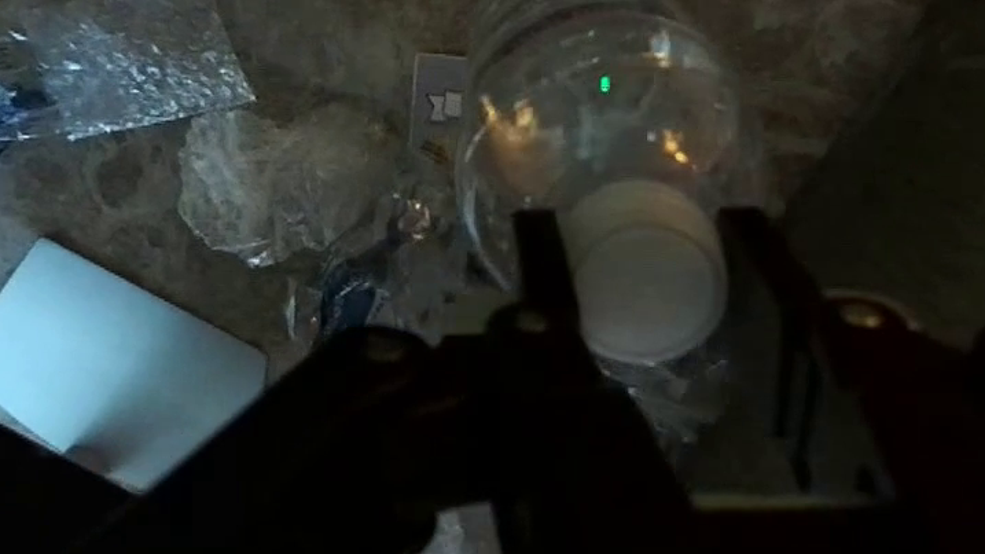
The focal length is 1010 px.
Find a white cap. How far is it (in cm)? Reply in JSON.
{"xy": [636, 231], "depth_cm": 16.3}
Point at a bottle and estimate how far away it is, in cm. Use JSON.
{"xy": [599, 101], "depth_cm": 20.4}
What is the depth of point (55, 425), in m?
0.719
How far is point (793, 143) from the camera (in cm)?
53.5
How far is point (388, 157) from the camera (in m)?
0.557
